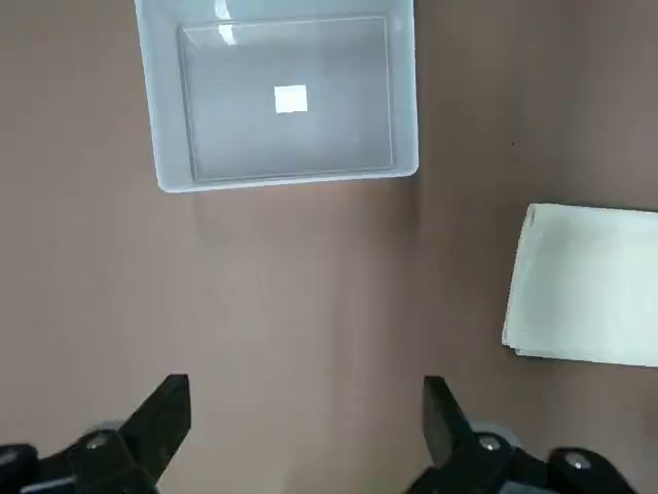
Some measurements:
Q1. teleop here, will the small white label located at (291, 100) fit between the pads at 3cm open?
A1. no

